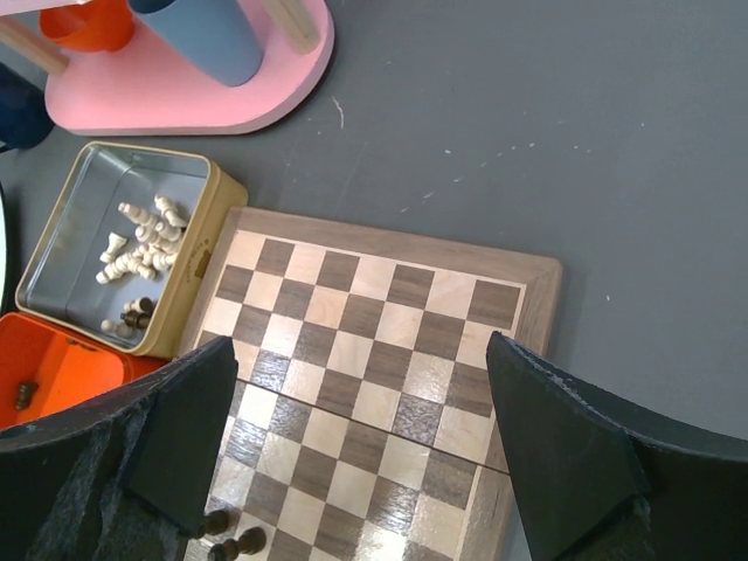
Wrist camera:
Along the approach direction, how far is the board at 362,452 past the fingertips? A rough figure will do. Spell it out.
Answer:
three centimetres
